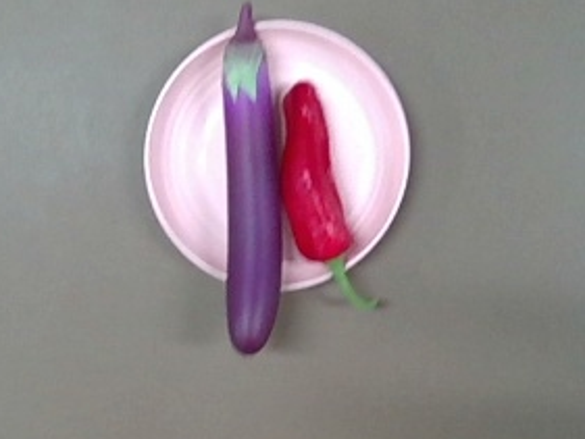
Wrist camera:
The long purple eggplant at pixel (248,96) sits 0.571 m from the camera.
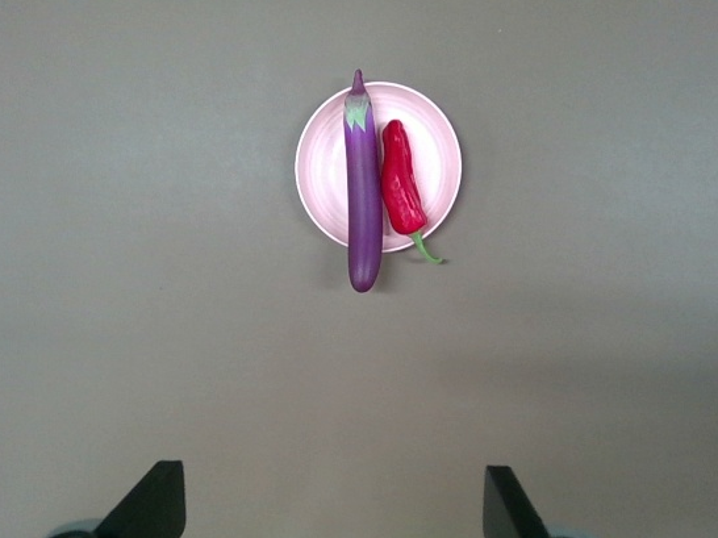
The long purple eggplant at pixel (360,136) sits 0.572 m from the camera.
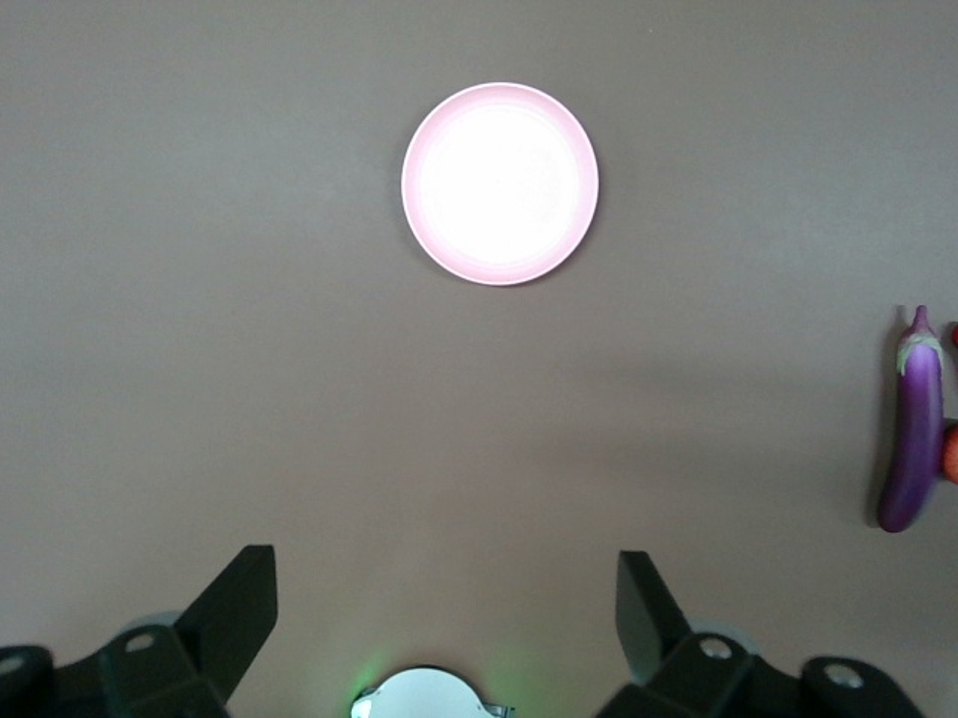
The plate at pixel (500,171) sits 0.599 m from the camera.
